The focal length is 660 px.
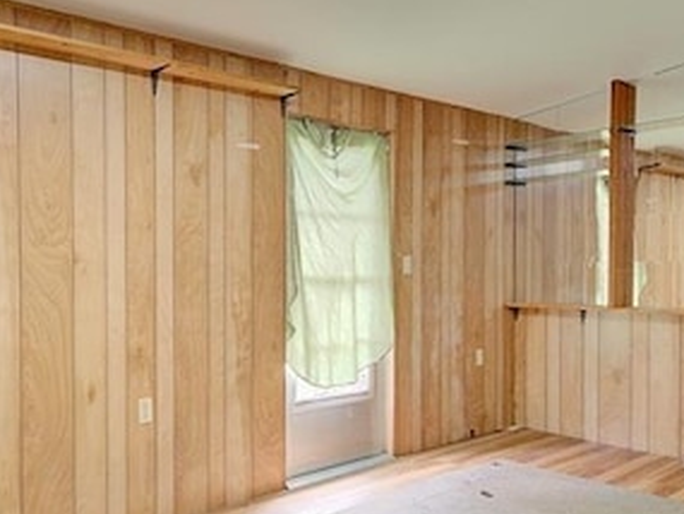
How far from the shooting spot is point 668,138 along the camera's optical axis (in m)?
4.63

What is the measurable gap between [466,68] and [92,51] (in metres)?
2.01

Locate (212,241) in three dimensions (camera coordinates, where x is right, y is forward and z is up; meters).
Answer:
(-0.63, 3.07, 0.07)

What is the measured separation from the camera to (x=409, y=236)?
4162 millimetres

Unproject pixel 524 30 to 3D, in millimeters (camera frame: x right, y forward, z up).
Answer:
(796, 3222, 1027)

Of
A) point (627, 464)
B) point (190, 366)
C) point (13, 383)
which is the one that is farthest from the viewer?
point (627, 464)

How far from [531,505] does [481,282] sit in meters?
1.74

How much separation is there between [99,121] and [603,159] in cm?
332

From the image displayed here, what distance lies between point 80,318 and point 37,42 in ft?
3.60

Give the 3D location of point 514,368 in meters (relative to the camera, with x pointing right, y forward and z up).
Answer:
(1.20, 5.00, -0.81)

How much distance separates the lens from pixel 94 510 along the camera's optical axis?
2.63 m

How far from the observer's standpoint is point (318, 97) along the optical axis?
3.61m

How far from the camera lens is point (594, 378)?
4.66 m

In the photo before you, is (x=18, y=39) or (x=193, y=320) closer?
(x=18, y=39)

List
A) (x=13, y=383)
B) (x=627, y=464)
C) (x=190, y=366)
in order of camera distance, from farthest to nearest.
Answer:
(x=627, y=464) → (x=190, y=366) → (x=13, y=383)

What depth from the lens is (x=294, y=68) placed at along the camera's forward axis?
3471mm

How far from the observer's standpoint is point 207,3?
260 cm

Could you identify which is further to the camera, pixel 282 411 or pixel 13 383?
pixel 282 411

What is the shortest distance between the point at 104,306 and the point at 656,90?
354 centimetres

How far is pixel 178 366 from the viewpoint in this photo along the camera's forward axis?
2.94 meters

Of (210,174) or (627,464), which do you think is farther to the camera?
(627,464)

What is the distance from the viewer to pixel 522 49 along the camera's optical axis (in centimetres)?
349

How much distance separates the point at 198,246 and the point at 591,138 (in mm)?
2955
